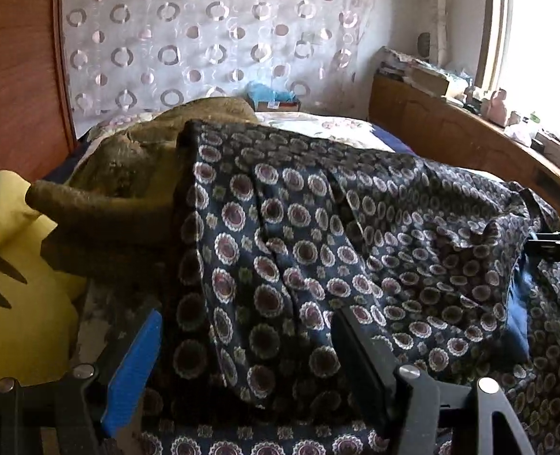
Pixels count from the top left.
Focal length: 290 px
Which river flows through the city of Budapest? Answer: The Danube
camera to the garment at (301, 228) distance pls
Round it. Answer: 18 cm
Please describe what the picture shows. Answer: The picture shows a dark fabric with a repeating pattern of round medallions draped in a room, with brown and yellow material to the left, a wooden surface holding various items to the right, and black and blue gripper parts in the foreground.
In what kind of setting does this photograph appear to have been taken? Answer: A cluttered indoor room
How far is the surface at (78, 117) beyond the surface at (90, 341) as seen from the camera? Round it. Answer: 146 cm
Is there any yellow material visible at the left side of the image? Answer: Yes, yellow material is visible at the left side of the image.
